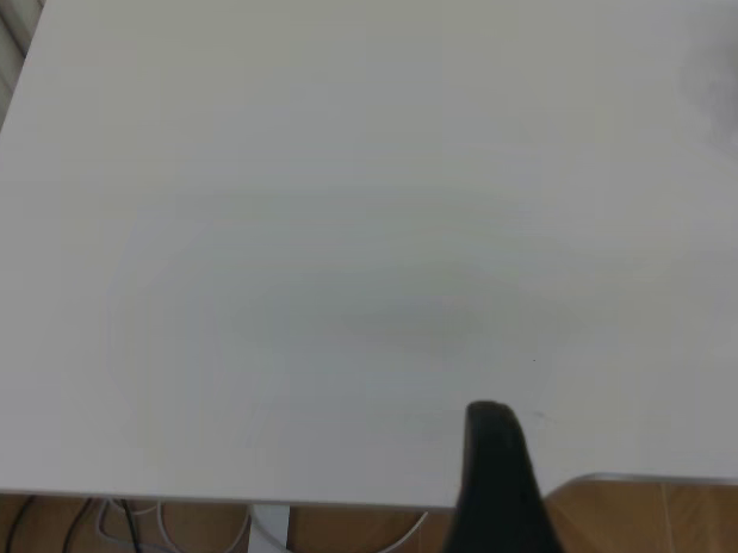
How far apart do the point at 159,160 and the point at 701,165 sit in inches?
16.01

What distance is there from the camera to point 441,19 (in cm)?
61.8

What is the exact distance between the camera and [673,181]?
0.540 metres

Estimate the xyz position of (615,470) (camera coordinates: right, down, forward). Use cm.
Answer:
(15.1, 11.9, 44.7)

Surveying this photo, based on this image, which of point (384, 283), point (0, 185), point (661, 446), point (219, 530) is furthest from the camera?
point (219, 530)

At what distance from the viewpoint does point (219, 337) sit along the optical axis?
49.5cm

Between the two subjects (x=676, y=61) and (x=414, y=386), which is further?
(x=676, y=61)

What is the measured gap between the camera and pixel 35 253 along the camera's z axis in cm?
52.9

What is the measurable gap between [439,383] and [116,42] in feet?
1.292

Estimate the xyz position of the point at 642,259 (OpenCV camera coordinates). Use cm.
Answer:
(19.1, -1.2, 51.2)

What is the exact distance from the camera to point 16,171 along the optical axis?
0.561 metres

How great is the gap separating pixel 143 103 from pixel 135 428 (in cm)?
26.5

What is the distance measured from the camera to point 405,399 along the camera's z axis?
1.547ft

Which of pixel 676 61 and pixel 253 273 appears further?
pixel 676 61

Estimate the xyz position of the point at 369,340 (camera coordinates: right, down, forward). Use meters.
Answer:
(0.000, 0.043, 0.491)

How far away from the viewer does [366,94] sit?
0.585m

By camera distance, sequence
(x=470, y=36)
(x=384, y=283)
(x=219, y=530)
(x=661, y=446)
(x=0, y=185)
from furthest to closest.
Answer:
(x=219, y=530) → (x=470, y=36) → (x=0, y=185) → (x=384, y=283) → (x=661, y=446)

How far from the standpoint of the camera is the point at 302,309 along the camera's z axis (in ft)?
1.650

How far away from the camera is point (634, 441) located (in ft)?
1.492

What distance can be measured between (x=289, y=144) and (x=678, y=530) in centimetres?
96.9

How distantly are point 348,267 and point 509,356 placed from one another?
0.418ft

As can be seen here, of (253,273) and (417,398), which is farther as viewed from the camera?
(253,273)

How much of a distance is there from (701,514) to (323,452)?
0.959m
